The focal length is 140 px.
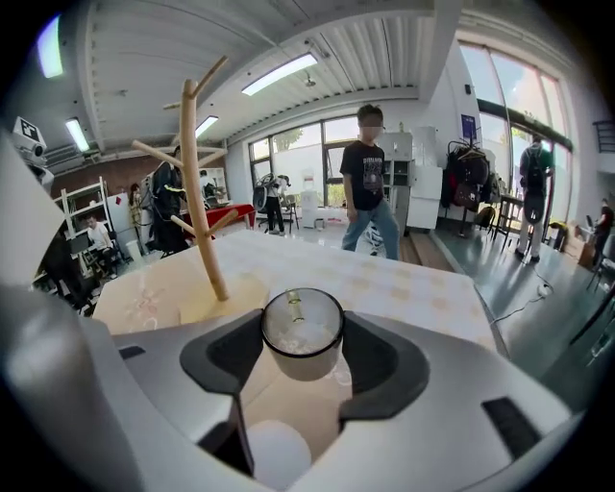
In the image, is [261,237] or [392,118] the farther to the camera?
[392,118]

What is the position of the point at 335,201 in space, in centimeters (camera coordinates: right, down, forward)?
(73.5, -105.3, 348.5)

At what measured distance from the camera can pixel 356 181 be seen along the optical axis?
1.103m

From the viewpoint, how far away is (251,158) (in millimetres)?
4228

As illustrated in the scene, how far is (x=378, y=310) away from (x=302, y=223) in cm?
332.8

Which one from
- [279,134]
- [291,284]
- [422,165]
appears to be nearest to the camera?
[291,284]

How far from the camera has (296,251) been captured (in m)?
0.390

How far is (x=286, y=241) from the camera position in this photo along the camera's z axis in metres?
0.464

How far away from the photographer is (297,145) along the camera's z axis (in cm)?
342.6

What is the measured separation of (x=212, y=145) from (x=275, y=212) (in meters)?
3.755

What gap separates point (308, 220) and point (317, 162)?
1498 mm

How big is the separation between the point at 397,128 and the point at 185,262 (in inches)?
121.52

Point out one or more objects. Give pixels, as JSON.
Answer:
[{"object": "glass cup", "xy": [303, 332]}]

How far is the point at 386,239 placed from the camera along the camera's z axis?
3.993 feet

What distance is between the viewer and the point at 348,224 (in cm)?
311.5

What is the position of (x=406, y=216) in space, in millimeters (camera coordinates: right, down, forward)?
(1734, -466, 2191)

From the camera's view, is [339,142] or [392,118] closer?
[392,118]

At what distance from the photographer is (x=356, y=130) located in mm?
2651
